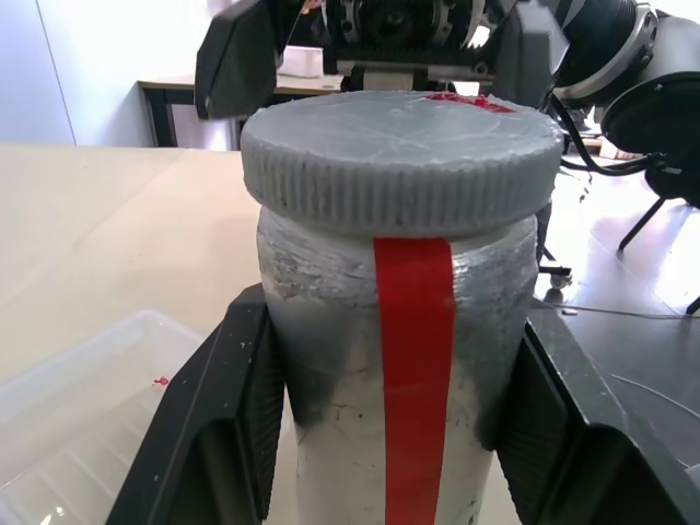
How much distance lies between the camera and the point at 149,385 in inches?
8.22

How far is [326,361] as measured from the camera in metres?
0.065

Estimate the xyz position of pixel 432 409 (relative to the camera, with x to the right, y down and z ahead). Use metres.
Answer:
(0.012, 0.022, 0.065)

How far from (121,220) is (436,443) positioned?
15.54 inches

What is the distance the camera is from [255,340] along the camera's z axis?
6.9 centimetres

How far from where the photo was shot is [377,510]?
7.7 cm

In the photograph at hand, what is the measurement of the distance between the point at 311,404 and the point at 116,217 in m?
0.390

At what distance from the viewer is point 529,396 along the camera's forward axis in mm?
67

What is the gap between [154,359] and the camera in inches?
8.65

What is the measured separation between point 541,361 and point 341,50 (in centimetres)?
13.2

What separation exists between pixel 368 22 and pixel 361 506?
14.5cm

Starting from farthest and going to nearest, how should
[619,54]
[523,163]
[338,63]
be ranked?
1. [619,54]
2. [338,63]
3. [523,163]

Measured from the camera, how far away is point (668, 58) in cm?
24.2

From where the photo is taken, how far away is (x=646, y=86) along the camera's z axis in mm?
246

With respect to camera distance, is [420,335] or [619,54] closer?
[420,335]

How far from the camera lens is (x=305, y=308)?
6.3 centimetres

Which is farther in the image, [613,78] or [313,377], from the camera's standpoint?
[613,78]

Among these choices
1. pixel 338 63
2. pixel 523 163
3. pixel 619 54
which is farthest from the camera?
pixel 619 54

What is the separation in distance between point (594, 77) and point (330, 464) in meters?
0.266

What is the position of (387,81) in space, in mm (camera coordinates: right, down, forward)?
(14, -69, 162)

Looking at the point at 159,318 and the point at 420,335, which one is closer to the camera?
the point at 420,335

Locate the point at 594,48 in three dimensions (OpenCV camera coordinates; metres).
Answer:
(0.136, -0.120, 0.237)

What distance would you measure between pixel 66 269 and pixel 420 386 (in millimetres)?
333
